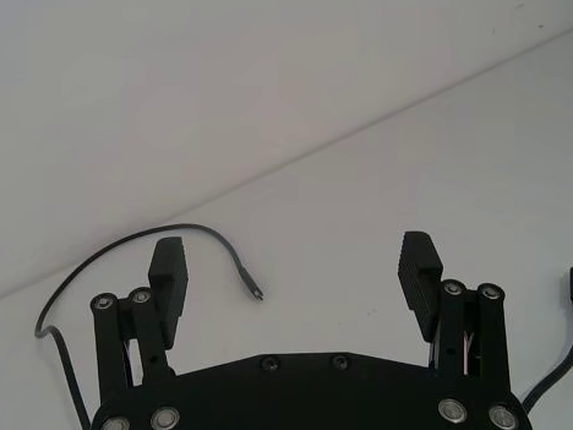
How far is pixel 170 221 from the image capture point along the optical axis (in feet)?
1.734

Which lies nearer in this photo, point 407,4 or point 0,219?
point 0,219

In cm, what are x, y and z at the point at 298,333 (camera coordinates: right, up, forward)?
(0.9, -9.0, 36.3)

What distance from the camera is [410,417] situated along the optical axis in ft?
0.336

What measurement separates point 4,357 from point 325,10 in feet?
1.598

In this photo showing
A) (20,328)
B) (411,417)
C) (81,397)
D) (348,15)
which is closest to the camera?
(411,417)

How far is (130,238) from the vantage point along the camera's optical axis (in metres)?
0.507

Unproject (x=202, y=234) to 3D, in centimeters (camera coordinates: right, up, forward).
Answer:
(-8.7, -2.0, 50.0)

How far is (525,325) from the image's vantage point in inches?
12.69

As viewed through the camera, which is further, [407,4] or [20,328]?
[407,4]

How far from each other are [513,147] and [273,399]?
506 mm

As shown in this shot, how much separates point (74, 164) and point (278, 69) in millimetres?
246

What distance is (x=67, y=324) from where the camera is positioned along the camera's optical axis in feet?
1.404

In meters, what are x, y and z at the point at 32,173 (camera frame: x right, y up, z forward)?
(-0.231, 0.038, 0.433)

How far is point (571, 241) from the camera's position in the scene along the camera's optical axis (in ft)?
1.244

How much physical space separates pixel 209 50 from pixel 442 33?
1.188 feet

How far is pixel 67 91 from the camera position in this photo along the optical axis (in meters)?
0.430

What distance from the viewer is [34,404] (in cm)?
36.6

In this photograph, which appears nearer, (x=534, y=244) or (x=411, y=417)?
(x=411, y=417)

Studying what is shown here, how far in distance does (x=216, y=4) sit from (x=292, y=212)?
0.738ft

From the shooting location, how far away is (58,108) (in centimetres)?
42.9

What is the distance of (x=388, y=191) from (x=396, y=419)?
42.2cm

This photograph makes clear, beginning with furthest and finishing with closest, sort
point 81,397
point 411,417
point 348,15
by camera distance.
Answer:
point 348,15 → point 81,397 → point 411,417
